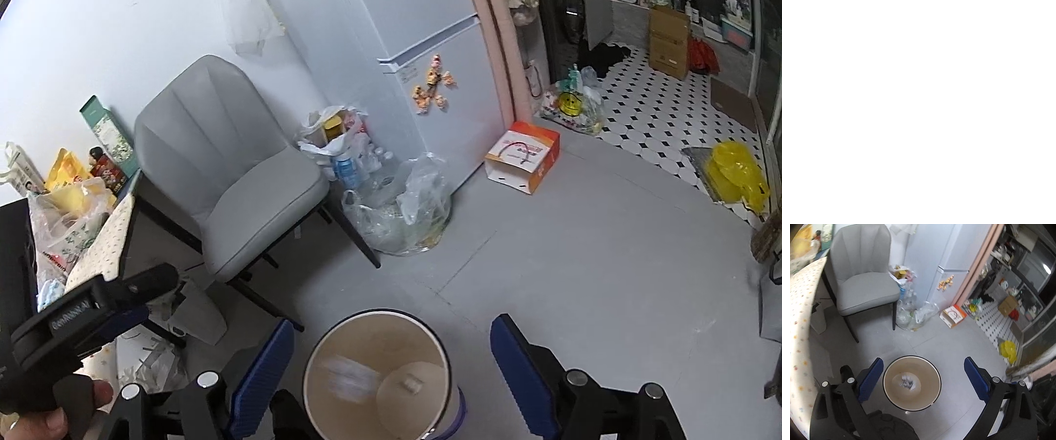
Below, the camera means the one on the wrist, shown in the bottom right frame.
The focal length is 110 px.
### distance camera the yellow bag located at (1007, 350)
117.2 centimetres

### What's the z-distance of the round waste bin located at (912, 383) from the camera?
58.8 centimetres

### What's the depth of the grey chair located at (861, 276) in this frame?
63.9 centimetres

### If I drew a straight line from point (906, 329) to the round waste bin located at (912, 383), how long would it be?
53.8 centimetres

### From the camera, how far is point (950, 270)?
72.0 centimetres

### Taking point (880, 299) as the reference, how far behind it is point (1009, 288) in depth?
116.9 centimetres

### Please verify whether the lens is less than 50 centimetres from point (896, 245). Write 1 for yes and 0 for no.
0

